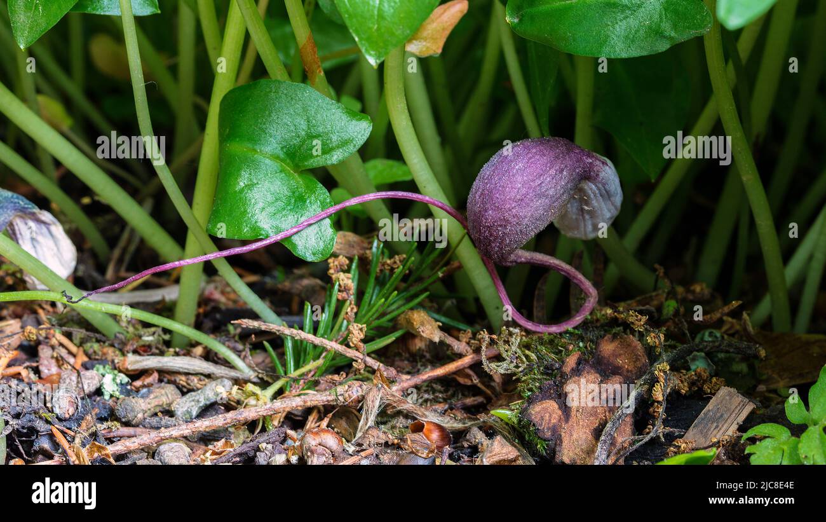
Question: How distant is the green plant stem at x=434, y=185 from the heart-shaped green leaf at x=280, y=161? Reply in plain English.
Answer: Best guess: 0.030 meters.

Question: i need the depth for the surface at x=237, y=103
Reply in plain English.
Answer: Looks like 0.185 meters.

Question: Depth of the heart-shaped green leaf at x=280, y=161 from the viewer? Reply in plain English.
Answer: Around 0.184 meters.

